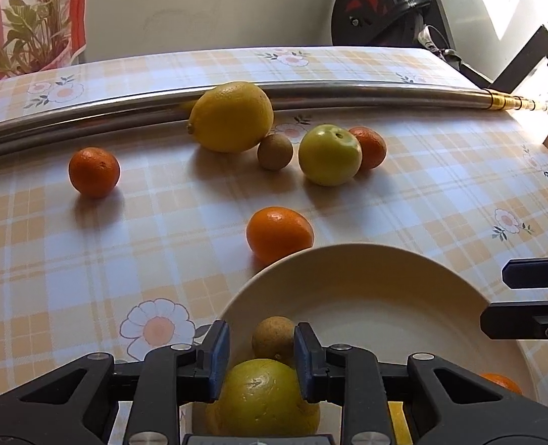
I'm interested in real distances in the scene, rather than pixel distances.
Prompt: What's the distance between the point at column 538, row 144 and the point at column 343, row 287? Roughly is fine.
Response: Close to 45 centimetres.

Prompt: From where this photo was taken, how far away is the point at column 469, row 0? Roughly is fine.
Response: I'd say 107 centimetres.

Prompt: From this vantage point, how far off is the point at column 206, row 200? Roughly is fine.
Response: Somewhere near 26 centimetres.

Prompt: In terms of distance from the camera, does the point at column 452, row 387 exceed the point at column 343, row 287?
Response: Nope

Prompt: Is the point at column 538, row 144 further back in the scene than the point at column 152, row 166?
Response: Yep

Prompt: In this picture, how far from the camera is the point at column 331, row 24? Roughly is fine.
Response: Depth: 137 centimetres.

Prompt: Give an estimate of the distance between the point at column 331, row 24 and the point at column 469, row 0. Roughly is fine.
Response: Close to 57 centimetres.

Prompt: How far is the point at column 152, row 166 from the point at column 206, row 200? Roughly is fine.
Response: Approximately 5 centimetres.

